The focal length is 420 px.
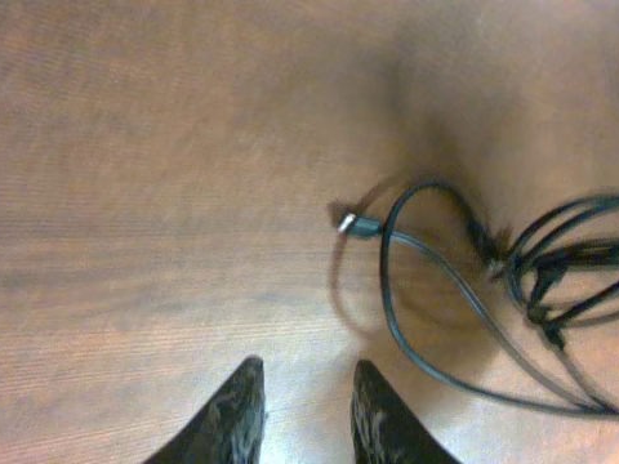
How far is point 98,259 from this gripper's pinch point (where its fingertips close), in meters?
0.14

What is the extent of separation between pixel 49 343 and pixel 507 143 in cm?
36.3

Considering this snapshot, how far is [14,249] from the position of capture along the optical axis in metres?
0.18

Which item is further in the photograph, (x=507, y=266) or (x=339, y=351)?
(x=507, y=266)

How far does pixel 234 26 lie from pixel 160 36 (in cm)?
4.1

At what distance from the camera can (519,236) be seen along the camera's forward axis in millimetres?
376

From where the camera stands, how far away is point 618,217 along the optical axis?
1.627 feet

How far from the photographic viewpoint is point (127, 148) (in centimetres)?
19.9

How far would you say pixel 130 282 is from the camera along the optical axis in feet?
0.66

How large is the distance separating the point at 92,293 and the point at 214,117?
10.5 cm

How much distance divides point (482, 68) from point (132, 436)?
1.173 ft

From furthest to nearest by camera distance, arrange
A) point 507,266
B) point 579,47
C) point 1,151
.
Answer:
1. point 579,47
2. point 507,266
3. point 1,151

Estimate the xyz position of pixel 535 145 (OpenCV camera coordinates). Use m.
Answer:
(0.214, -0.082, 0.390)

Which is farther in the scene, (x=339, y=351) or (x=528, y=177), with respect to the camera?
(x=528, y=177)

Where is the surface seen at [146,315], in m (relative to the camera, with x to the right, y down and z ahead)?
(-0.080, 0.041, 0.205)

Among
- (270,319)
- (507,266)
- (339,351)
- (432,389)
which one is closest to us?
(270,319)

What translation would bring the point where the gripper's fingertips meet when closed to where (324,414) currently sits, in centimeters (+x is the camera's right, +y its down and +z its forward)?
(0.9, 8.2, 17.0)

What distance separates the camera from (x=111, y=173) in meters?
0.20

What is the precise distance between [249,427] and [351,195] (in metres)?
0.21

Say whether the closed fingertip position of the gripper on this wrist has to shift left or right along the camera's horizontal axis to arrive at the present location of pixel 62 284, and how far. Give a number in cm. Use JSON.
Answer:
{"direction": "left", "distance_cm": 11.0}

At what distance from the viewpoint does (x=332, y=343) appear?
0.27 metres

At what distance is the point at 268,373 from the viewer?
24.3cm

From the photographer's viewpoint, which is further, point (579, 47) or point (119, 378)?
point (579, 47)

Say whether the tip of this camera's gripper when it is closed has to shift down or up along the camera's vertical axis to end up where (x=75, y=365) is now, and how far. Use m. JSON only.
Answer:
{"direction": "down", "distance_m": 0.026}

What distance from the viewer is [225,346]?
0.747ft

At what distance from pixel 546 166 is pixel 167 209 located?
1.183 ft

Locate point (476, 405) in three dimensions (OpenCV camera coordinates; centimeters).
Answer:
(14.2, 14.8, 35.2)
